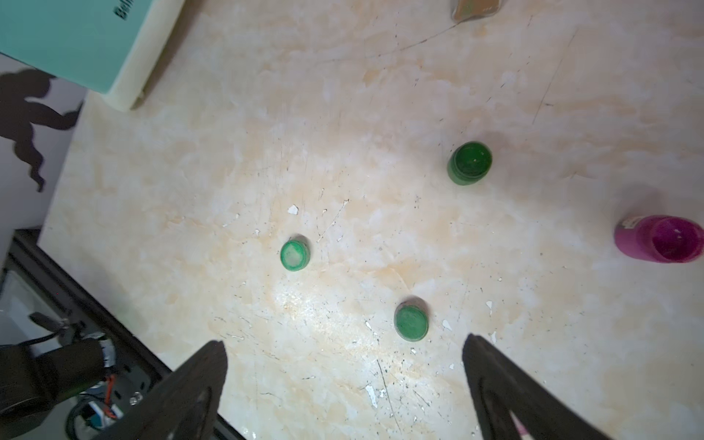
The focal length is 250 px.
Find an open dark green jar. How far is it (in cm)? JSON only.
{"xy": [470, 163], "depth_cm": 21.2}
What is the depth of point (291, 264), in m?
0.282
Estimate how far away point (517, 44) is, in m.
0.234
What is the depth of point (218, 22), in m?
0.345
